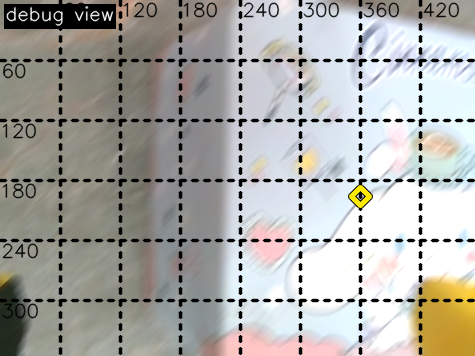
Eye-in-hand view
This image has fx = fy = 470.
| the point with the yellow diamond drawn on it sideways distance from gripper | 5 centimeters right |
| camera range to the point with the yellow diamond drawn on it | 16 centimeters |
